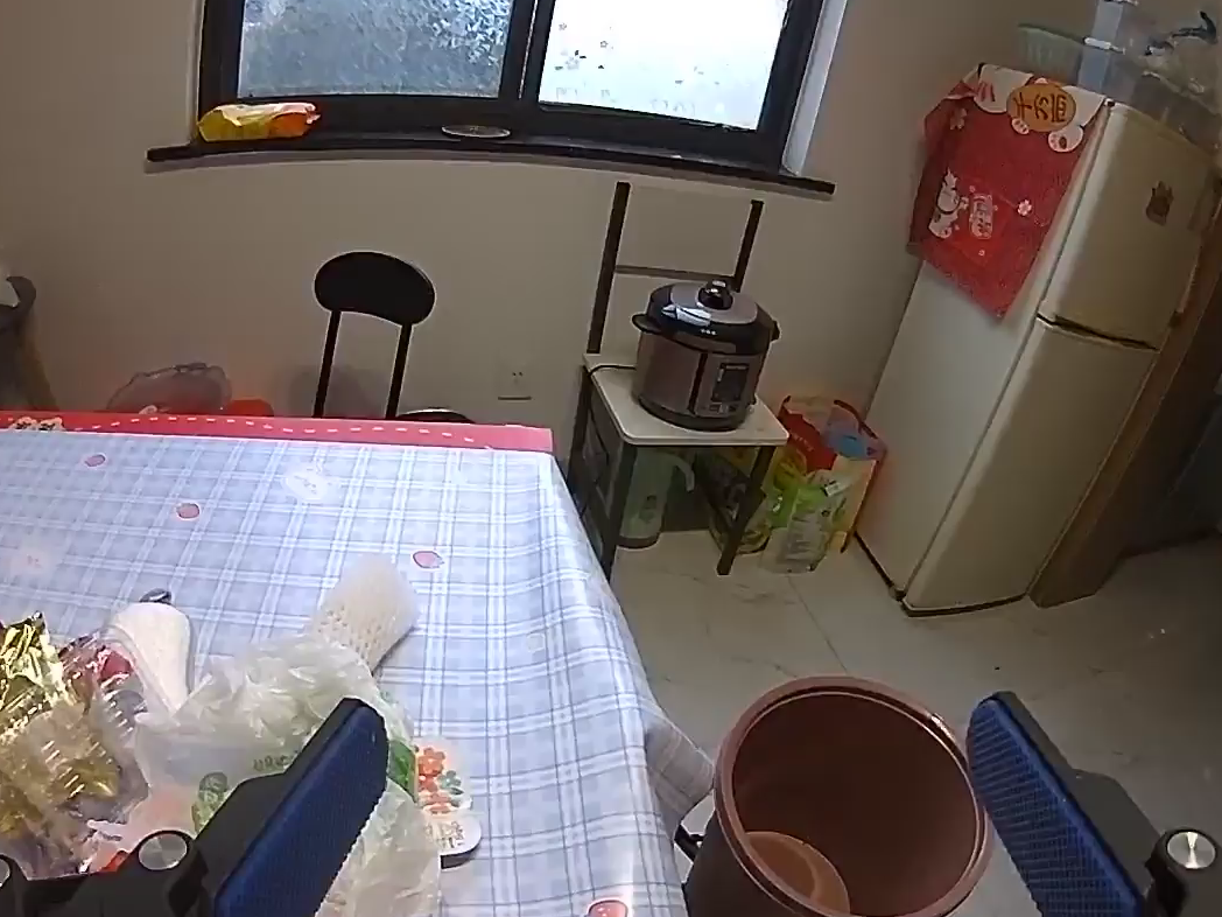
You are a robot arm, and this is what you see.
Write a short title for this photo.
Cluttered table in a home kitchen
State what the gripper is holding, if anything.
The gripper isn't holding anything; its jaws are open and empty.
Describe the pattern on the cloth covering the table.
It has a pale blue-grey and white plaid pattern with small pink-red motifs scattered over it.
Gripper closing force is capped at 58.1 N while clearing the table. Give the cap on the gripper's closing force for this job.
58.1 N
